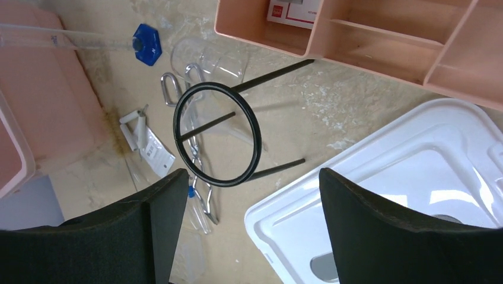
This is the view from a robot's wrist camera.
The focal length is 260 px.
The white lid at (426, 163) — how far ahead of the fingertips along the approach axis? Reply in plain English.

The forward distance from the fingertips along the tool axis to the white lid at (426, 163) is 0.047 meters.

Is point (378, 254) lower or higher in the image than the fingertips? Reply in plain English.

Point (378, 254) is lower in the image.

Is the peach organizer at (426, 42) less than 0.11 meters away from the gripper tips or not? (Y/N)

N

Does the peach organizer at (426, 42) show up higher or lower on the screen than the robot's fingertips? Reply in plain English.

In the picture, the peach organizer at (426, 42) appears higher than the robot's fingertips.

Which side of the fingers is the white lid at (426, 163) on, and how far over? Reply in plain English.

The left-right offset of the white lid at (426, 163) with respect to the end effector is 0.152 meters to the right.

